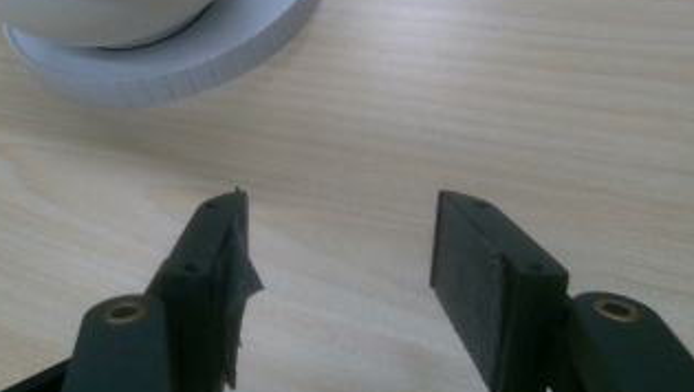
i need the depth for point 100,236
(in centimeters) about 17.3 cm
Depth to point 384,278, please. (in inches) about 6.3 in
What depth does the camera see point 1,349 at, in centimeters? about 15.3 cm
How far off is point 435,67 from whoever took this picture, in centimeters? about 20.7 cm
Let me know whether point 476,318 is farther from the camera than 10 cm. no
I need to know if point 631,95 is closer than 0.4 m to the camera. yes
